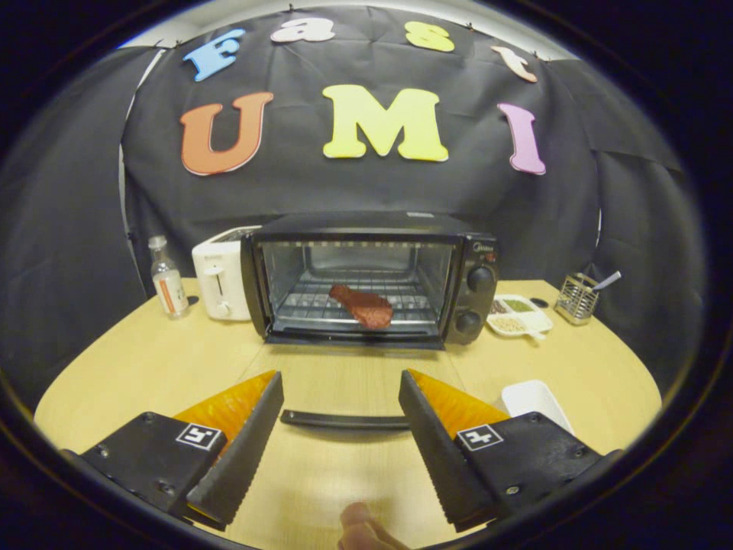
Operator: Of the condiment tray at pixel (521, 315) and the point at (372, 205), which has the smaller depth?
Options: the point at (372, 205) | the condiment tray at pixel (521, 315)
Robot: the condiment tray at pixel (521, 315)
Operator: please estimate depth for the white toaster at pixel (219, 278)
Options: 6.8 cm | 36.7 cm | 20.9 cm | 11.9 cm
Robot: 36.7 cm
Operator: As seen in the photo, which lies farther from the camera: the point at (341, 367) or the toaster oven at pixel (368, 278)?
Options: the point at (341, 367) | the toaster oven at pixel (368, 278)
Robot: the toaster oven at pixel (368, 278)
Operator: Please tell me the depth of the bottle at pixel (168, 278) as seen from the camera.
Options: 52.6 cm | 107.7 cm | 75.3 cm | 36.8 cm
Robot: 36.8 cm
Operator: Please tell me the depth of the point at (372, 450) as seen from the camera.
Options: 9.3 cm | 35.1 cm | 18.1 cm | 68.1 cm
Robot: 18.1 cm
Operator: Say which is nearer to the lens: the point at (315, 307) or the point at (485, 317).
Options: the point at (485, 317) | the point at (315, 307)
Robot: the point at (485, 317)
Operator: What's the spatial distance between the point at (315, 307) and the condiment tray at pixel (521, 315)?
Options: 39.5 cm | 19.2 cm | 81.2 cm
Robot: 39.5 cm
